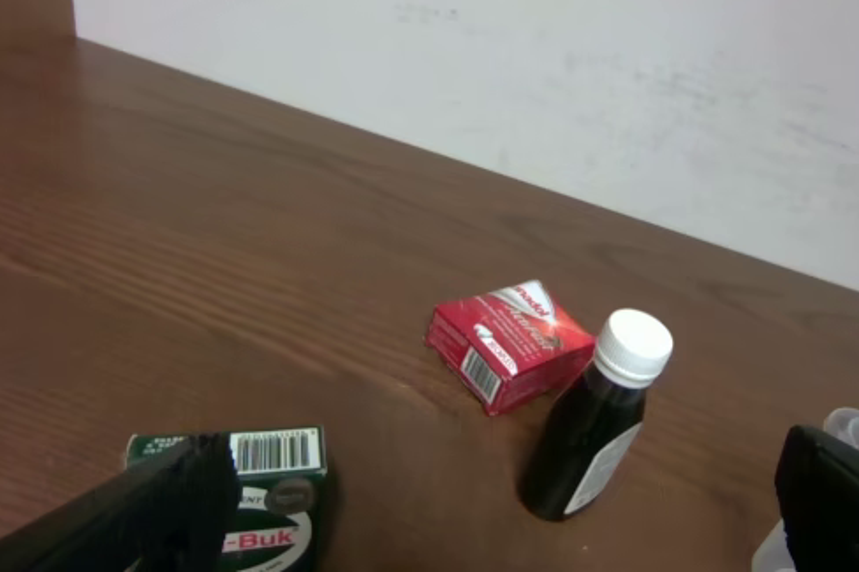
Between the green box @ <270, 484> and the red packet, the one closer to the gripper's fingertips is the green box.
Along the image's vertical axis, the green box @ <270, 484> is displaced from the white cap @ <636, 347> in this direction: down.
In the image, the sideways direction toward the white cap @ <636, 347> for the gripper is right.
